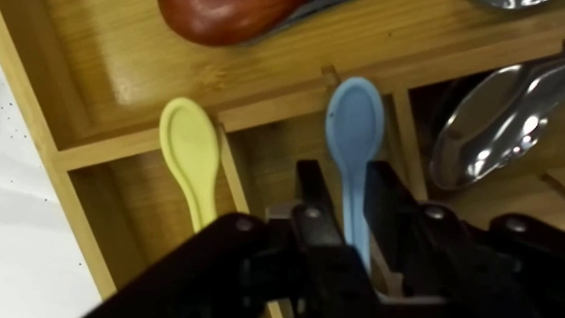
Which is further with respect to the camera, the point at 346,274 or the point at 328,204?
the point at 328,204

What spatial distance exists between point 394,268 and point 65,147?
0.119m

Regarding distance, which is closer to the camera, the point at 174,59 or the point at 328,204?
the point at 328,204

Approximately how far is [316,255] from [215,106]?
0.080m

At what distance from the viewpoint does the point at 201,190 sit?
17.0 centimetres

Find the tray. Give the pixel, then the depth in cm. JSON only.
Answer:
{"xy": [0, 29], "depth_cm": 15.1}

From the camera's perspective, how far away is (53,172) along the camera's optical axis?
0.168 m

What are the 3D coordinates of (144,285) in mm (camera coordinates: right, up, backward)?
(-28, -26, -98)

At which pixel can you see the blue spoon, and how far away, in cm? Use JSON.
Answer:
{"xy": [355, 123], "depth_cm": 15.3}

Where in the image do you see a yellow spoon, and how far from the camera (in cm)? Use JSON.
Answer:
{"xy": [192, 153], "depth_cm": 16.1}

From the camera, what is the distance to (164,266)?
0.104 m

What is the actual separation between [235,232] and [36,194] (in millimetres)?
274

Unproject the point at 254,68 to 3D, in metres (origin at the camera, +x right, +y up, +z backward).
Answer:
(-0.011, 0.035, -0.180)

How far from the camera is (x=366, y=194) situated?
17.0 cm

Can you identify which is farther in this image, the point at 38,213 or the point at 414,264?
the point at 38,213

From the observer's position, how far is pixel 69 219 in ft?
0.578

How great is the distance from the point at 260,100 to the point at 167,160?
0.125ft

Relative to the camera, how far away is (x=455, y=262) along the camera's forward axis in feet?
0.333

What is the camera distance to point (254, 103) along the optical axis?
0.503 feet

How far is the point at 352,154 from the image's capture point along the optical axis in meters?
0.159

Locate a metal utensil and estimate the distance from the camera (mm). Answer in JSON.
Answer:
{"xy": [495, 120], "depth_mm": 164}
